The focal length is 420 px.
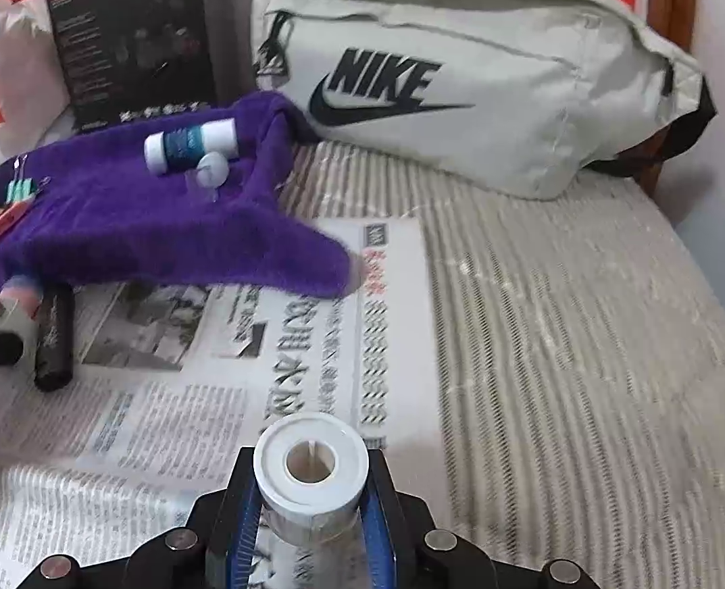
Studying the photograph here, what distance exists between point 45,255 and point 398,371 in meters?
0.217

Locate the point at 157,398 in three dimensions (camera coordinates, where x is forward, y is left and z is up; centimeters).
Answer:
(16.3, 9.0, -4.5)

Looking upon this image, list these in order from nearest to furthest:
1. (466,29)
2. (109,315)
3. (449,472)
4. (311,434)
(311,434) → (449,472) → (109,315) → (466,29)

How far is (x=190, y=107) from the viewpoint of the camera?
43.8 cm

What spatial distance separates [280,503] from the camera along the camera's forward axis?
0.282 feet

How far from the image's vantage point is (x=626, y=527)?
0.126 meters

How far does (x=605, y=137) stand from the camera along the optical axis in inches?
10.65

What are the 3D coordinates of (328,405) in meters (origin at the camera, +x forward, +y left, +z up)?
(0.164, 0.013, -0.045)

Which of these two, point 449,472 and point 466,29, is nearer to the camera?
point 449,472

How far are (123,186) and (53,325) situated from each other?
173 mm

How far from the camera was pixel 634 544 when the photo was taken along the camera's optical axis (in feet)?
0.393

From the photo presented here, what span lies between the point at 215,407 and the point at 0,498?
112 mm

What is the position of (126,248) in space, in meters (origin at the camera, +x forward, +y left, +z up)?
(0.202, 0.128, 0.029)

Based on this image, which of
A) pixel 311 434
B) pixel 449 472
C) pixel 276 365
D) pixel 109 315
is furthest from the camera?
pixel 109 315

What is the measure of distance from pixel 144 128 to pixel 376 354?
333mm

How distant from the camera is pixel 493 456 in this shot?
0.494 ft

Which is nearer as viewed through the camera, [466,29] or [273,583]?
[273,583]

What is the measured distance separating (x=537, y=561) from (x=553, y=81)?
286mm

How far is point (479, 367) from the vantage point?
0.184m

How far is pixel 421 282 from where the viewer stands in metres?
0.214

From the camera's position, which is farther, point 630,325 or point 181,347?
point 630,325

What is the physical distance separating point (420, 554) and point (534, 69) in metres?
0.299

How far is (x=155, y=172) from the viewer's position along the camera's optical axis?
0.309 meters
